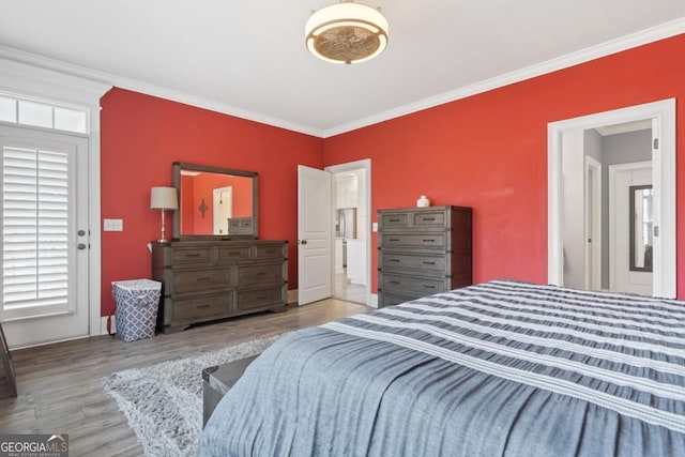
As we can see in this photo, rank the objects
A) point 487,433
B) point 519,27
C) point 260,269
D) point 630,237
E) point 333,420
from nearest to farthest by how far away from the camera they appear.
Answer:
point 487,433, point 333,420, point 519,27, point 260,269, point 630,237

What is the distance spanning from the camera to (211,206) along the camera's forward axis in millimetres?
4301

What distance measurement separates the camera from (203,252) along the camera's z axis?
381 cm

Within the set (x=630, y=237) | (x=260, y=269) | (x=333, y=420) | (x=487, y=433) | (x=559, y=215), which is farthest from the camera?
(x=630, y=237)

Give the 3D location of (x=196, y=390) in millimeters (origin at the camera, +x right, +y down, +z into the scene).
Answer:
(-928, 1027, 2229)

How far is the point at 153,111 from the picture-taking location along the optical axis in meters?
3.84

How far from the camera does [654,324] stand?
1304 mm

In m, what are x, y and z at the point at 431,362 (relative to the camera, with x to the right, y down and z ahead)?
(0.23, 0.34, 0.90)

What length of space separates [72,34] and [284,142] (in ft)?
8.74

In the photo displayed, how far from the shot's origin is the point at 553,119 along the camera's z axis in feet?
10.9

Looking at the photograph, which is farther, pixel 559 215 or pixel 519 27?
pixel 559 215

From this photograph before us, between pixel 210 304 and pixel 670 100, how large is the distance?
14.9ft

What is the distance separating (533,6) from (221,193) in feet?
11.9

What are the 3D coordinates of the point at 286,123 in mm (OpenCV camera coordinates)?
(-808, -1509, 5047)

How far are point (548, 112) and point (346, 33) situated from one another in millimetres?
2272

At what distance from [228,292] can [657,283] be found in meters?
4.01

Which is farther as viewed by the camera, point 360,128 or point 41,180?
point 360,128

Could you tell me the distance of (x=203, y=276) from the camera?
3.79m

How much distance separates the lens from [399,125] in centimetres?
459

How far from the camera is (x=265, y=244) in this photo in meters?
4.36

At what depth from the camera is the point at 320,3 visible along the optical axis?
2.40 m

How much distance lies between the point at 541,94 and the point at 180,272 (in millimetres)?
4006

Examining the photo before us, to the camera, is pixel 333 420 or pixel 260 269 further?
pixel 260 269
